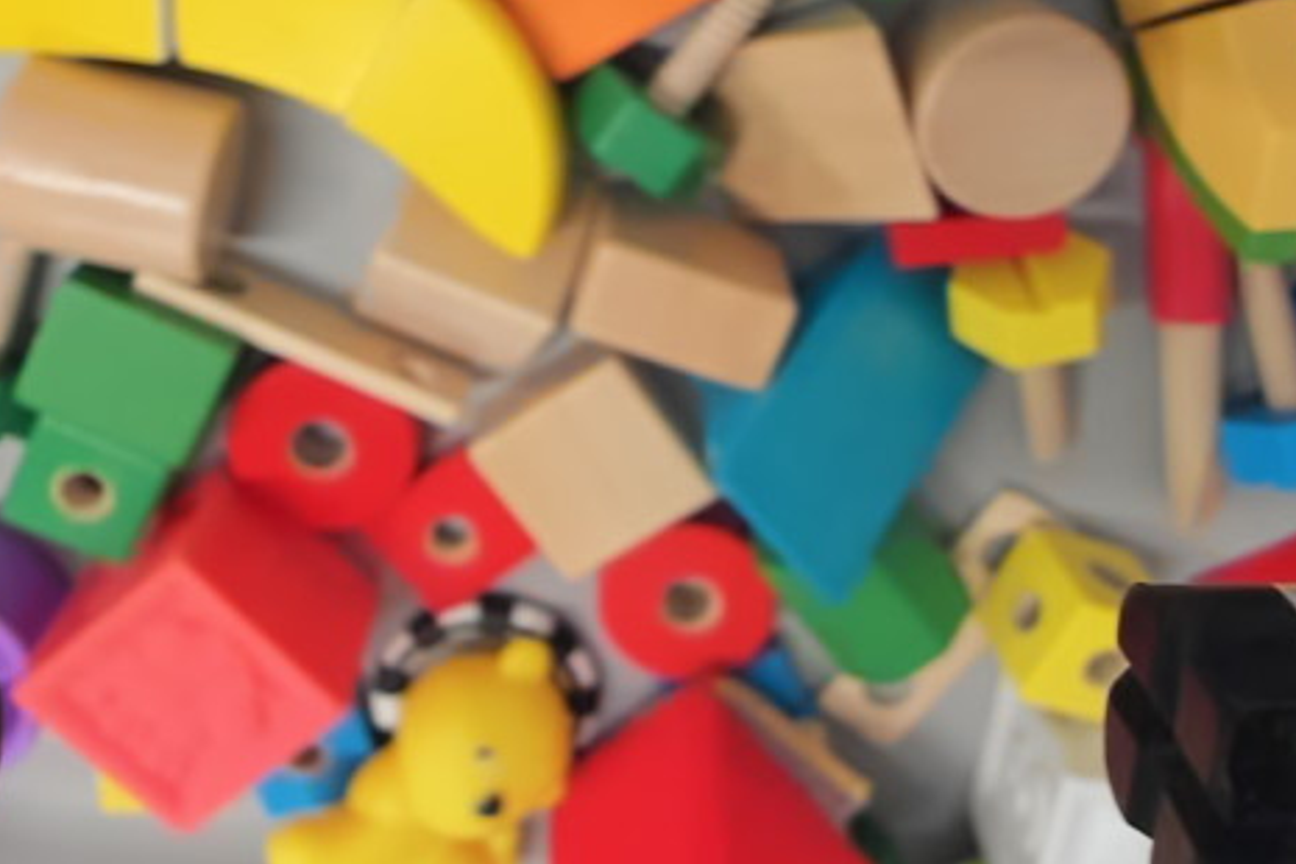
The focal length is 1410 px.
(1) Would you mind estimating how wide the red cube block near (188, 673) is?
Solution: About 6.7 centimeters across.
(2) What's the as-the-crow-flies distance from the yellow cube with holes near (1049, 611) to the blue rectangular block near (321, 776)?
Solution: Best guess: 19.5 centimeters.
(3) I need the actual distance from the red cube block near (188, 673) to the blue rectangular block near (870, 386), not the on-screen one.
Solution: About 16.8 centimeters, straight-line.
